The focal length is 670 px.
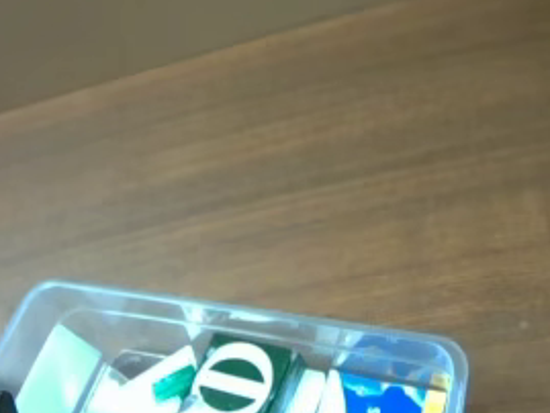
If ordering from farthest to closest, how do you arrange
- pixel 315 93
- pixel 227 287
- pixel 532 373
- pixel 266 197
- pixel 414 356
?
1. pixel 315 93
2. pixel 266 197
3. pixel 227 287
4. pixel 532 373
5. pixel 414 356

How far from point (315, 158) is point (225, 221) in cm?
10.0

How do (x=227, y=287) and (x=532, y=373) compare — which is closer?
(x=532, y=373)

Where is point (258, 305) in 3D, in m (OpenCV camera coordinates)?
(-0.011, 0.079, 0.540)

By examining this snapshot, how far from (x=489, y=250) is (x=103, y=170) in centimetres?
40.8

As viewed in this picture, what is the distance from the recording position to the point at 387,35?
67.8 cm

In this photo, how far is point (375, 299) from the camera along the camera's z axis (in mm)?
505

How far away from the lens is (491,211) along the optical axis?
511 mm

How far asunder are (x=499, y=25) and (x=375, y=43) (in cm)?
12.7

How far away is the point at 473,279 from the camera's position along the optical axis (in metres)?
0.483

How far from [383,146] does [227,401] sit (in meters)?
0.275

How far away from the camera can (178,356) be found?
498 mm

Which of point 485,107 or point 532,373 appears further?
point 485,107

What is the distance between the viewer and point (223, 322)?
0.448 metres

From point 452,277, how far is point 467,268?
13 mm

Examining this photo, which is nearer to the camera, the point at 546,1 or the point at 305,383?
the point at 305,383

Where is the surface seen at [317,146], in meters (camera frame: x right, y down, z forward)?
(0.042, -0.057, 0.620)

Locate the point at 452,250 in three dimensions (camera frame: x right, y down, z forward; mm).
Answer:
(139, 34, 504)

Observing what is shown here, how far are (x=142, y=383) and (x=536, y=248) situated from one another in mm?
306

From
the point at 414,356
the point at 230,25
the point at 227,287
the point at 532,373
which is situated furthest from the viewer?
the point at 230,25

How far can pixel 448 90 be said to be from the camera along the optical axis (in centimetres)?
60.1

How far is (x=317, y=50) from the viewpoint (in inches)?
27.68

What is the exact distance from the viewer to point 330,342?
0.413 meters
